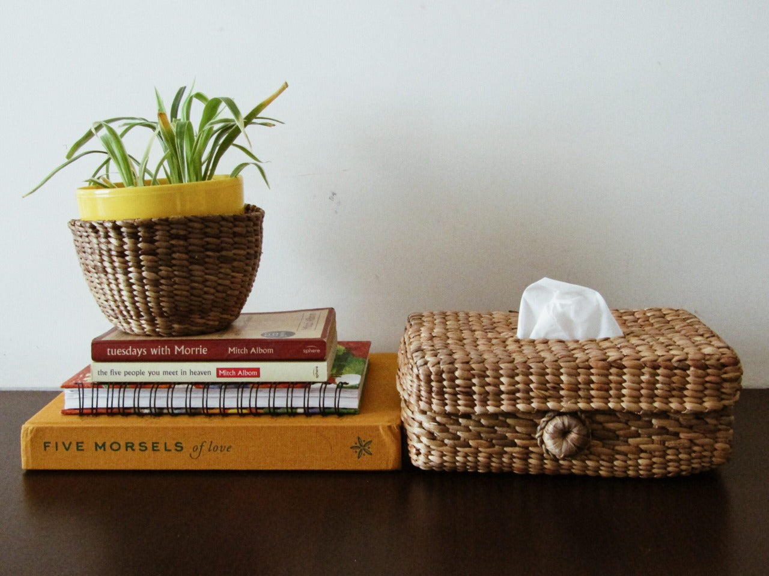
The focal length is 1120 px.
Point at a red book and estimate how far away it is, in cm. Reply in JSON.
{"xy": [231, 340], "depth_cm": 91.6}
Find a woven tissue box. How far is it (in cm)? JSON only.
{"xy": [568, 395], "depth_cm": 83.8}
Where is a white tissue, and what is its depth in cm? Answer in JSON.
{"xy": [565, 312], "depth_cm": 90.9}
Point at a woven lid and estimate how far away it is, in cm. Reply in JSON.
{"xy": [565, 365], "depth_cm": 83.8}
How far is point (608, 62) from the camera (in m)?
1.038
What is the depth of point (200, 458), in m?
0.897
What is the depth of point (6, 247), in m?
1.107
